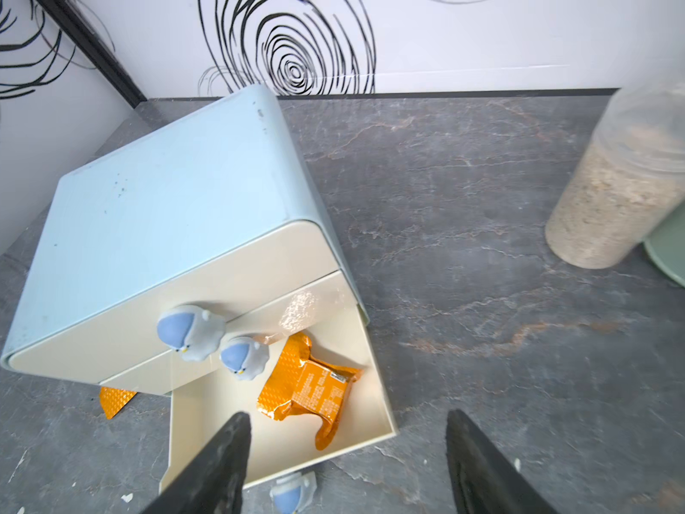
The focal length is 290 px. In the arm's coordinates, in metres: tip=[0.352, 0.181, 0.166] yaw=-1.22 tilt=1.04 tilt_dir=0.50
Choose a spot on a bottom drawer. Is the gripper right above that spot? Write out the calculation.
Bottom drawer: at (210, 398)
Going straight down, the gripper lands at: (401, 437)
Gap right in the image ≈ -0.173 m
Gap up in the image ≈ 0.029 m
Image right, in the arm's axes = (cos(yaw), sin(yaw)) = (cos(-1.22), sin(-1.22)) = (0.344, -0.939)
Image up, in the arm's axes = (-sin(yaw), cos(yaw)) = (0.939, 0.344)
Move = gap right * image right + gap up * image up = -0.173 * (0.344, -0.939) + 0.029 * (0.939, 0.344) = (-0.032, 0.172) m
Target = tip + move = (0.352, 0.181) + (-0.032, 0.172) = (0.320, 0.353) m
Distance to move = sqrt((-0.032)^2 + 0.172^2) = 0.175 m
Lined up (within 0.02 m)? 0.175 >= 0.02, so no
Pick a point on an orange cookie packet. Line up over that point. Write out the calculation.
Orange cookie packet: at (307, 386)
Going straight down, the gripper lands at: (401, 437)
Gap right in the image ≈ -0.072 m
Gap up in the image ≈ 0.034 m
Image right, in the arm's axes = (cos(yaw), sin(yaw)) = (cos(-1.22), sin(-1.22)) = (0.344, -0.939)
Image up, in the arm's axes = (-sin(yaw), cos(yaw)) = (0.939, 0.344)
Move = gap right * image right + gap up * image up = -0.072 * (0.344, -0.939) + 0.034 * (0.939, 0.344) = (0.007, 0.079) m
Target = tip + move = (0.352, 0.181) + (0.007, 0.079) = (0.359, 0.260) m
Distance to move = sqrt(0.007^2 + 0.079^2) = 0.079 m
Lined up already (within 0.02 m)? 0.079 >= 0.02, so no
